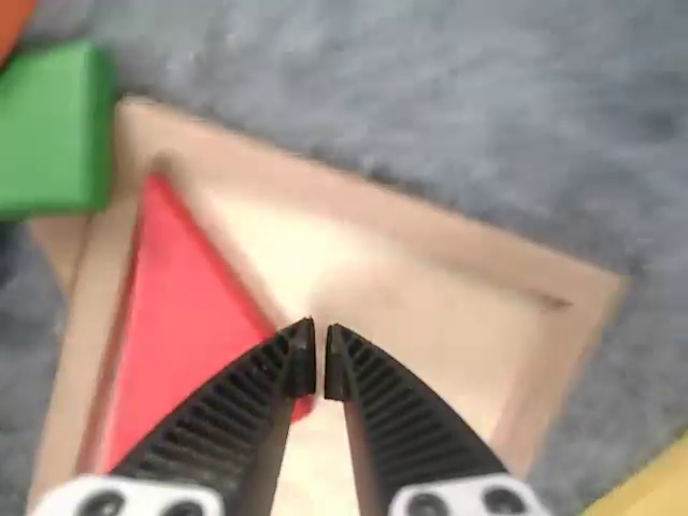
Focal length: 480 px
Between the spot at pixel (190, 127) and the spot at pixel (631, 373), the one closer to the camera is the spot at pixel (190, 127).
Between the spot at pixel (564, 434) and the spot at pixel (209, 383), the one closer to the camera is the spot at pixel (209, 383).
Seen from the camera, the spot at pixel (450, 369) lies at a depth of 12.8 centimeters.
Along the camera's viewing axis, the spot at pixel (535, 281) is 11.6 centimeters out.
